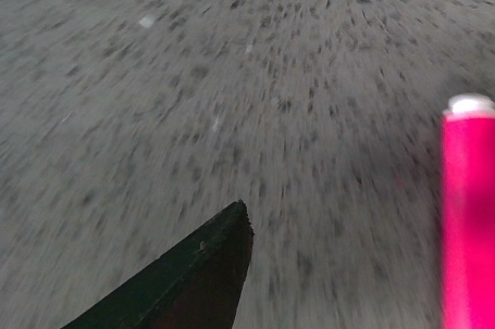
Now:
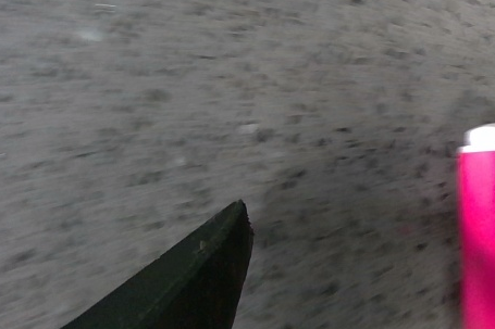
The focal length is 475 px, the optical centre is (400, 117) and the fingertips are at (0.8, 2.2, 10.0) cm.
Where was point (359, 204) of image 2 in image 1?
[361, 163]
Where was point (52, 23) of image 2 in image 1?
[110, 11]
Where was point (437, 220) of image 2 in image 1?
[425, 178]
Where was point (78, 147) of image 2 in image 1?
[130, 112]
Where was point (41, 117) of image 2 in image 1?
[100, 88]
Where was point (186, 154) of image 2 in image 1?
[219, 120]
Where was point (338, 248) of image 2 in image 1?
[344, 198]
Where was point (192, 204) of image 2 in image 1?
[224, 163]
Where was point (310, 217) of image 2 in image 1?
[320, 174]
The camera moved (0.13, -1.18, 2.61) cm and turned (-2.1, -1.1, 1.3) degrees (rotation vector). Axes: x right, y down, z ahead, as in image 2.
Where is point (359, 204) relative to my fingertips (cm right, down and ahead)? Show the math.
Match in image 1: (361, 163)
Lens distortion: small
Without the rotation = (361, 163) rotated by (2.1, 1.1, -1.3) degrees = (371, 146)
Disparity in y = 146 - 204 = -58 px
Pixels from centre = 146 - 117 = 29 px
Depth = (focal length * move down - pixels from centre * move ahead) / disparity = (475 * (-1.18) - 29 * 2.61) / (-58) = (-560.5 - 75.69) / (-58) = -636.19 / (-58) = 11.0 cm
Right of the camera = (x - centre x) * depth / focal length = (359 - 400) * 11.0 / 475 = -0.9 cm
Down from the camera = (y - centre y) * depth / focal length = (204 - 117) * 11.0 / 475 = 2.0 cm
Offset = (right, down, depth) - fingertips = (-0.9, 2.0, 11.0) - (0.8, 2.2, 10.0) = (-1.7, -0.2, 1.0) cm
Would the fingertips close on that exact spot? maybe
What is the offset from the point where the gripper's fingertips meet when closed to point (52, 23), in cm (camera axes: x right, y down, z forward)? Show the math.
Match in image 1: (110, 11)
Lens distortion: small
Without the rotation = (110, 11) rotated by (2.1, 1.1, -1.3) degrees = (117, 0)
Disparity in x = 117 - 52 = 65 px
Pixels from centre = 117 - 400 = -283 px
Depth = (focal length * move right - pixels from centre * move ahead) / disparity = (475 * 0.13 - (-283) * 2.61) / 65 = (61.75 - (-738.63)) / 65 = 800.38 / 65 = 12.3 cm
Right of the camera = (x - centre x) * depth / focal length = (52 - 400) * 12.3 / 475 = -9.0 cm
Down from the camera = (y - centre y) * depth / focal length = (23 - 117) * 12.3 / 475 = -2.4 cm
Offset = (right, down, depth) - fingertips = (-9.0, -2.4, 12.3) - (0.8, 2.2, 10.0) = (-9.8, -4.6, 2.3) cm
Would the fingertips close on that exact spot? no
